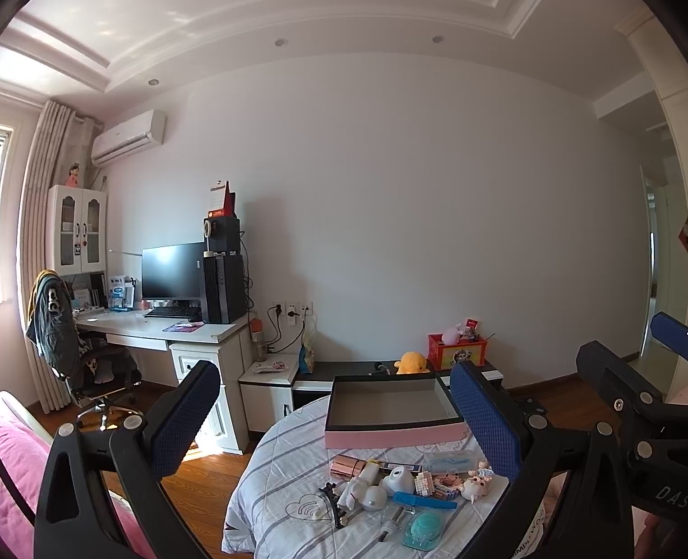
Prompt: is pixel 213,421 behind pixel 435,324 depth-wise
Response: nope

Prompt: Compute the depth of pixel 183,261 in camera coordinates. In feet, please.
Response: The estimated depth of pixel 183,261 from the camera is 5 feet.

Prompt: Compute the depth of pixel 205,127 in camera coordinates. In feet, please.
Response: The scene depth at pixel 205,127 is 5 feet.

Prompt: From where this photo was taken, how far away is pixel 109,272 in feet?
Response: Looking through the camera, pixel 109,272 is about 6 feet away.

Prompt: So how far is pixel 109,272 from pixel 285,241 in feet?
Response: Measured point to point, pixel 109,272 and pixel 285,241 are 5 feet apart.

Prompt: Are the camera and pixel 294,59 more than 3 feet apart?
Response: yep

